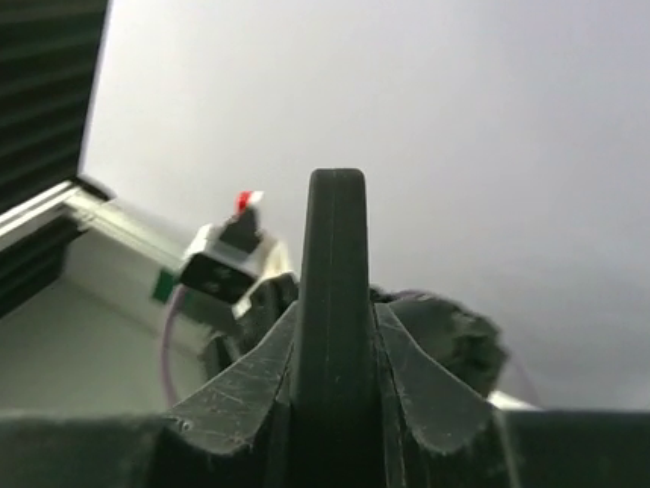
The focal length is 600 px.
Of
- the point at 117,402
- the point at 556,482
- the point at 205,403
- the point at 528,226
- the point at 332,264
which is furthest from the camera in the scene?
the point at 117,402

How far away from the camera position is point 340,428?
0.089m

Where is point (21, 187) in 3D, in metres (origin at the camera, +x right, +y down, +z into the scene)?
(-1.519, -0.285, 3.042)

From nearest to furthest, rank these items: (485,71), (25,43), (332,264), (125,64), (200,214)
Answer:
1. (332,264)
2. (485,71)
3. (125,64)
4. (200,214)
5. (25,43)

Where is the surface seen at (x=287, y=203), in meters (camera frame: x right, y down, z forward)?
(-0.052, -0.056, 0.836)

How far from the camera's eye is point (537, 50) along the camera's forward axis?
0.653 m

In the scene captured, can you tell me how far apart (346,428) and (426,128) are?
0.673 m

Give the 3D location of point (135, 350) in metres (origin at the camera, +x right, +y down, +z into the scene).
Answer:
(-0.979, 0.553, 3.135)

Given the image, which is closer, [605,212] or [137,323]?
[605,212]

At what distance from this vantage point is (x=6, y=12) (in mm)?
2421

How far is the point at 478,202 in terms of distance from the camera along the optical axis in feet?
2.469

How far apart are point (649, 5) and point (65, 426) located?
0.717 metres

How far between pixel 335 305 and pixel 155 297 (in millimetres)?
3131

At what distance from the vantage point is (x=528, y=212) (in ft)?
2.424

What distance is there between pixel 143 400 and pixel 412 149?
2594mm

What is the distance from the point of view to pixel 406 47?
27.38 inches

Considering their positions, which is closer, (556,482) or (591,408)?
(556,482)

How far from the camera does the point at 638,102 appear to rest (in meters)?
0.644

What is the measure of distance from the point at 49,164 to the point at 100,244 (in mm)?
505

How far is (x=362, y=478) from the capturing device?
9.1 centimetres

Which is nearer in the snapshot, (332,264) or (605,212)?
(332,264)

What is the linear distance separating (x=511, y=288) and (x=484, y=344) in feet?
1.316

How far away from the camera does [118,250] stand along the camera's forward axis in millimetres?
3094
